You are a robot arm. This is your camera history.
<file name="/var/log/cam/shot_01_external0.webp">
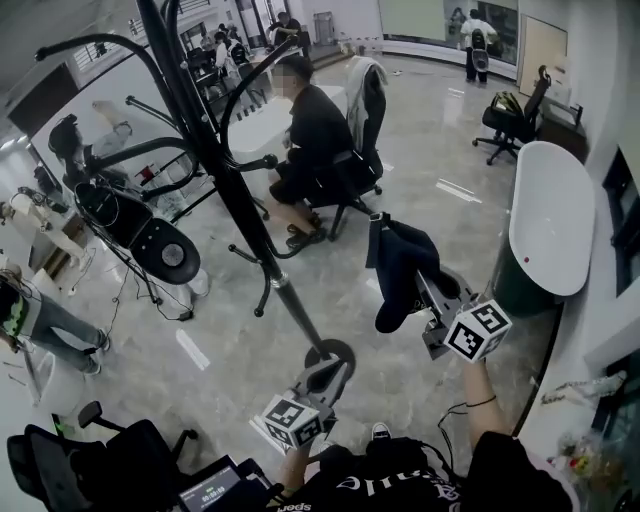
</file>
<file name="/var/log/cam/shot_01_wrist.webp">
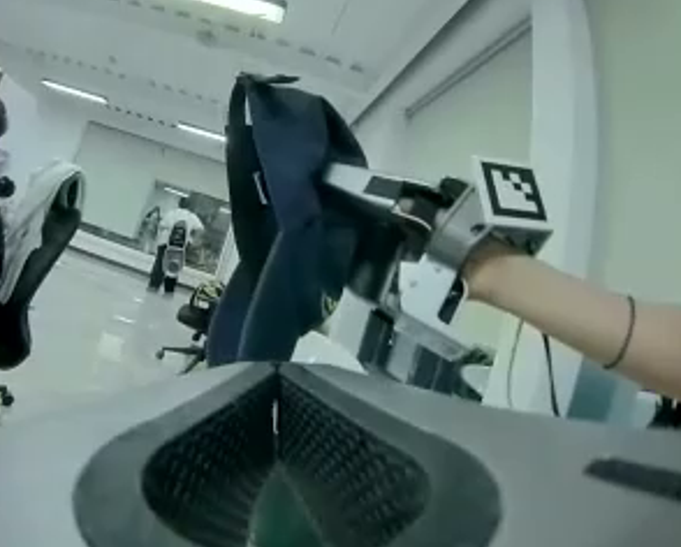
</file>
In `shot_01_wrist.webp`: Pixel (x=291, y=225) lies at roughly 269 mm from the camera.
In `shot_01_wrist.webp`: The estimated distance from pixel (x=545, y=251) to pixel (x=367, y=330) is 1889 mm.
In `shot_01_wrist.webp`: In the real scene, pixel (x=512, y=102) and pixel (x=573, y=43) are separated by 571 mm, point to point.
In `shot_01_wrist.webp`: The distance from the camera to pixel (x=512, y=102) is 1724 mm.
